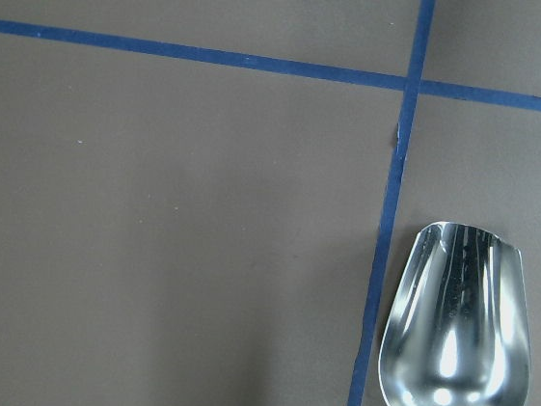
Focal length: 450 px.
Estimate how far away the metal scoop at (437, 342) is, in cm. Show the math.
Physical span ≈ 9.9 cm
Opposite edges: (382, 342), (528, 342)
Span in the image = 528 − 382 = 146 px
Depth = focal length × physical span / span in the image = 450 × 9.9 / 146 = 30.5 cm
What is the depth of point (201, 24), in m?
0.336
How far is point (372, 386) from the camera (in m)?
0.333
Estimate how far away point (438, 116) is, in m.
0.324
